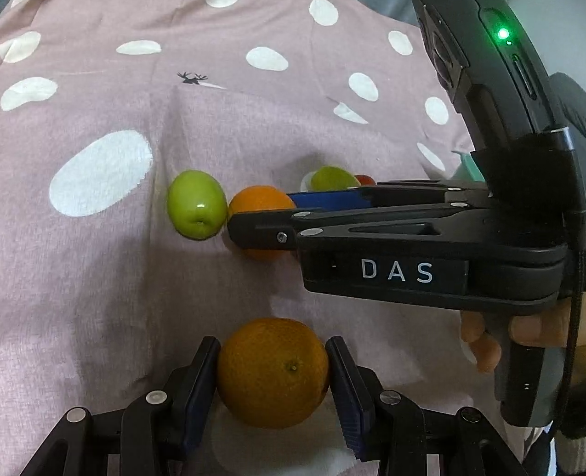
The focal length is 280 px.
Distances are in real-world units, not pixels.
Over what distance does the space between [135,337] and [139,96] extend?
0.204m

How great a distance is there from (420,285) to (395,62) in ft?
2.081

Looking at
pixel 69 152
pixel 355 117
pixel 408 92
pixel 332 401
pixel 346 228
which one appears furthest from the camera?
pixel 408 92

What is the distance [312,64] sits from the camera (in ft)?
1.430

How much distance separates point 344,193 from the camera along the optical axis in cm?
15.9

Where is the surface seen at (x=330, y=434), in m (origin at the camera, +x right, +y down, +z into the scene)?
(0.018, 0.083, 0.099)

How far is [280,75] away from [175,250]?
1.179 feet

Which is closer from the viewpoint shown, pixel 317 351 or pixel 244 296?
pixel 317 351

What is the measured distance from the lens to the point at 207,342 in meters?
0.099

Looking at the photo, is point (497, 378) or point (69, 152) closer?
point (497, 378)

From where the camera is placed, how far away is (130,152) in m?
0.143

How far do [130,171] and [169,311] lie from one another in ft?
0.264

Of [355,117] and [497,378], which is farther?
[355,117]

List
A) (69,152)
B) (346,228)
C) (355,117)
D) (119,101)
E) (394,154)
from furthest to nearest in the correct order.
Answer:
(355,117), (394,154), (119,101), (69,152), (346,228)

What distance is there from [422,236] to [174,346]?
4.31 inches

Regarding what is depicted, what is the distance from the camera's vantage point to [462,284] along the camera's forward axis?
0.063 m

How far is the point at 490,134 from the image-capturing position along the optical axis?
0.233 ft

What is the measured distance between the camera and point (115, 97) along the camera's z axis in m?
0.202

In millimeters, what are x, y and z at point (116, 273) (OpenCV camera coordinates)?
(-73, 13, 100)

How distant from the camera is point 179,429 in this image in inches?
2.27

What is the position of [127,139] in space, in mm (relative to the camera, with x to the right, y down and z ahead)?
(-102, -65, 149)

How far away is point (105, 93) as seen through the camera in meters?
0.206

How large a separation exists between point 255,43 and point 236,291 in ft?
1.447
